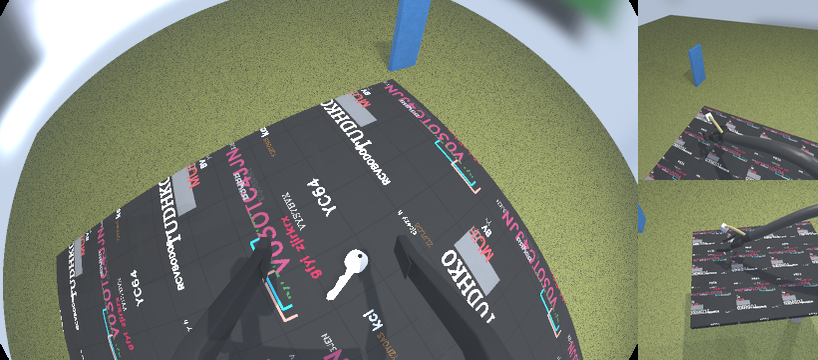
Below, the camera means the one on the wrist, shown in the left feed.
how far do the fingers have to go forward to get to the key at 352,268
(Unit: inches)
0.9 inches
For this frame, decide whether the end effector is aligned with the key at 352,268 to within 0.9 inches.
no
